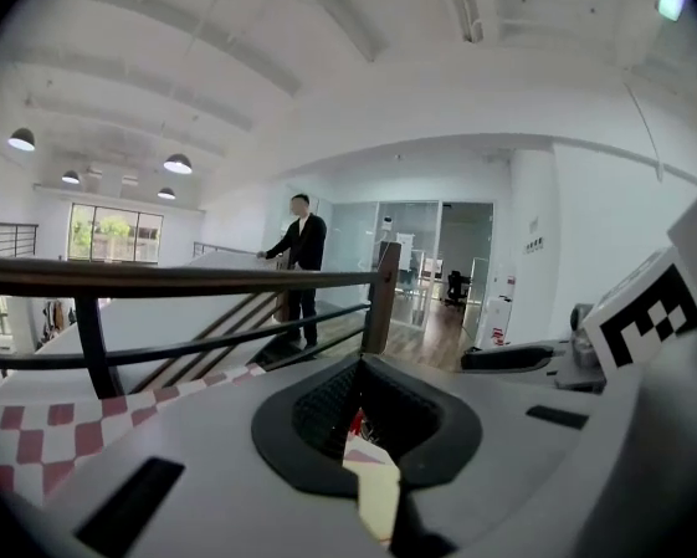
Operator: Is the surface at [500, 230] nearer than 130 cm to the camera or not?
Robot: nope
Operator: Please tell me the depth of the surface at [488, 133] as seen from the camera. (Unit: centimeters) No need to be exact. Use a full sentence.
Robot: From the viewpoint of this photo, the surface at [488, 133] is 91 cm away.
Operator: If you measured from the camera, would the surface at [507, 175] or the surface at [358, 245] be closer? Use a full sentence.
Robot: In the depth comparison of the surface at [507, 175] and the surface at [358, 245], the closer one is the surface at [507, 175].
